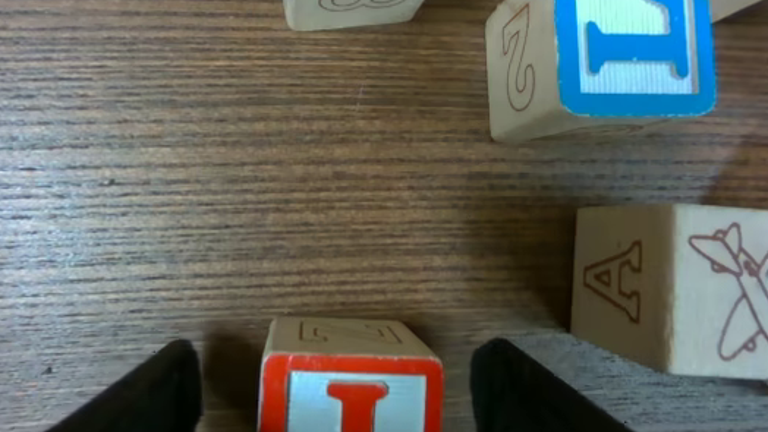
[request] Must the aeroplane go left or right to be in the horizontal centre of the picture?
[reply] left
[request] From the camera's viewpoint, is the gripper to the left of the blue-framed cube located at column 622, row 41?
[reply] yes
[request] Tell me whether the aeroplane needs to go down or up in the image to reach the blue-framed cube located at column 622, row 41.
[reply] up
